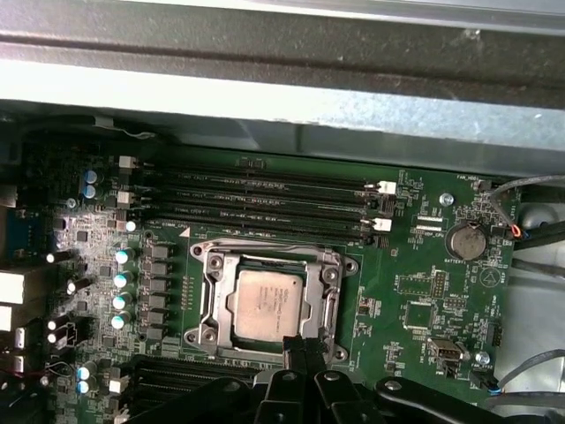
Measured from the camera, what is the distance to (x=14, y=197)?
0.194m

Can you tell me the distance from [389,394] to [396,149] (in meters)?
0.103

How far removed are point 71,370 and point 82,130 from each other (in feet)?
0.507

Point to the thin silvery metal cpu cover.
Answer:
(327,297)

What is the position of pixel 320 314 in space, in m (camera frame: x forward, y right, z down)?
(0.209, 0.023, 0.058)

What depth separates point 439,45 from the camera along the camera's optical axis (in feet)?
0.191

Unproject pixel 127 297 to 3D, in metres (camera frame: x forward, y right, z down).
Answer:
(0.218, -0.097, 0.050)

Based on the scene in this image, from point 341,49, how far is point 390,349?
0.658 feet

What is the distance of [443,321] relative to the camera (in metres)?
0.213

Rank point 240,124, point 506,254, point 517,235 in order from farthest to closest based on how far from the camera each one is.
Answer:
point 506,254, point 517,235, point 240,124

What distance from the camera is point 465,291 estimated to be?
0.694 ft

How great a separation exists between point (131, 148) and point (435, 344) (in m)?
0.219

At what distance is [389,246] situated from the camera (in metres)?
0.211

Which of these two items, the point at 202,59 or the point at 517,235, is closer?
the point at 202,59

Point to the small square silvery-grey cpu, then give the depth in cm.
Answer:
[267, 304], 20.9 cm

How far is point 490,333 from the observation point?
0.689ft

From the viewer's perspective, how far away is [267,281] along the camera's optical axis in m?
0.208

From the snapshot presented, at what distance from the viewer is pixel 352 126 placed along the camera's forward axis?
0.202 feet

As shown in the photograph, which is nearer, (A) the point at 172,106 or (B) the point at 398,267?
(A) the point at 172,106
